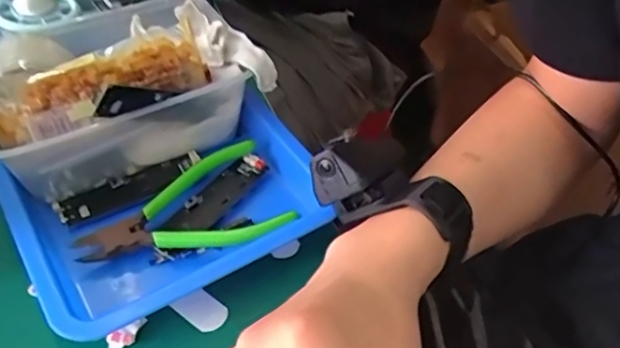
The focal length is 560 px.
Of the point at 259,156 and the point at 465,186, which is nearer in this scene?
the point at 465,186

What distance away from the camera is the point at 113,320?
0.923 feet

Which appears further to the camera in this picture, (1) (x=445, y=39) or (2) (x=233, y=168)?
(1) (x=445, y=39)

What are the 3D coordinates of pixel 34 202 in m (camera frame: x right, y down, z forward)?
(-0.165, 0.017, 0.342)

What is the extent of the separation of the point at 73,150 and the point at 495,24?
3.113 feet

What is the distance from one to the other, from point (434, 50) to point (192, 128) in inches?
34.70

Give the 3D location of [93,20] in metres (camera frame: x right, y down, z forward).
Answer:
(-0.148, -0.105, 0.389)

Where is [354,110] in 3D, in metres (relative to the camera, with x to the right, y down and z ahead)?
(0.060, -0.086, 0.762)

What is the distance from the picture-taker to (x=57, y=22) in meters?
0.394

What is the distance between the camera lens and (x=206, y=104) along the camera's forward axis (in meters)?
0.359

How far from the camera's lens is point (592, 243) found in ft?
1.219

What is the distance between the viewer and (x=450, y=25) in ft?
3.796

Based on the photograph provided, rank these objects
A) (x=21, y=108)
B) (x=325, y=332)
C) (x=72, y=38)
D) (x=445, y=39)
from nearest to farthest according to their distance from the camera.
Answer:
(x=325, y=332) < (x=21, y=108) < (x=72, y=38) < (x=445, y=39)

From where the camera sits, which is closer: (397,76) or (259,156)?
(259,156)

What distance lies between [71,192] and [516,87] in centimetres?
30.3

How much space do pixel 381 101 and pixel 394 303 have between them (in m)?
0.570

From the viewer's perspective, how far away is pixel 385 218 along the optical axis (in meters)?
0.303

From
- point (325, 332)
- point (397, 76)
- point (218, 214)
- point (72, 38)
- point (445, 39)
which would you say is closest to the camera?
point (325, 332)

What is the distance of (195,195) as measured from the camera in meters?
0.356

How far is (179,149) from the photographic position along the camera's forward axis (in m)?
0.374

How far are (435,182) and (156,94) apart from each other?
16.6cm

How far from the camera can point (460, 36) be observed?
1171mm

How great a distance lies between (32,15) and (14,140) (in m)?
0.121
